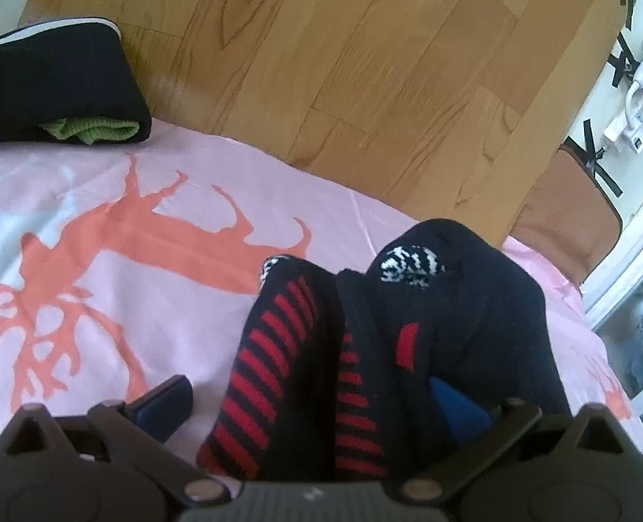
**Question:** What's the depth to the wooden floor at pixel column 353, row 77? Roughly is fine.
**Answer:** 41cm

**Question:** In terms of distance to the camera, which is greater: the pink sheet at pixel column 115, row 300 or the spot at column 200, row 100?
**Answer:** the spot at column 200, row 100

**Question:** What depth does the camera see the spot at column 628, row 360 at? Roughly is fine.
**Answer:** 58cm

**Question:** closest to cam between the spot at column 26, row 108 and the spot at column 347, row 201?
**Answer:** the spot at column 26, row 108

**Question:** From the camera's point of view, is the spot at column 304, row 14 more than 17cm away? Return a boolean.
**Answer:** true

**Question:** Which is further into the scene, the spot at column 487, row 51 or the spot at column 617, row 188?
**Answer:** the spot at column 617, row 188

